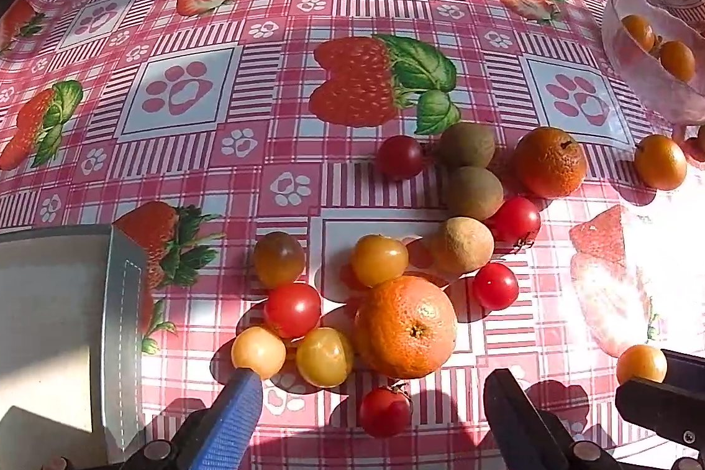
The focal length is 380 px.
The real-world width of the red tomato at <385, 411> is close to 2.0 cm.
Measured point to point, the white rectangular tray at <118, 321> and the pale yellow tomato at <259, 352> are 6.4 cm apart.
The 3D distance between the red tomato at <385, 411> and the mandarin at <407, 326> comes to 3.6 cm.
